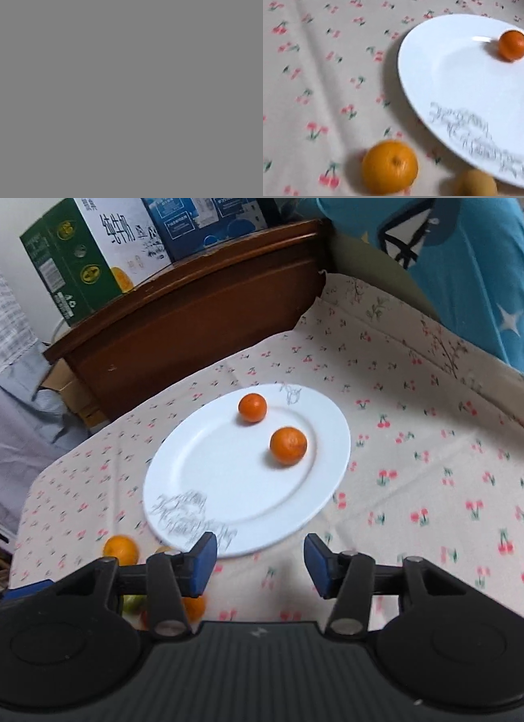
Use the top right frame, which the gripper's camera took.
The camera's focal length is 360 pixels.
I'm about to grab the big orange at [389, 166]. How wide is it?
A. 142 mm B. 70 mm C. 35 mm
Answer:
C. 35 mm
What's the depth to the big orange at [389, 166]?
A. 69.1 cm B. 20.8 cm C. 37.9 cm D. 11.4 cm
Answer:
B. 20.8 cm
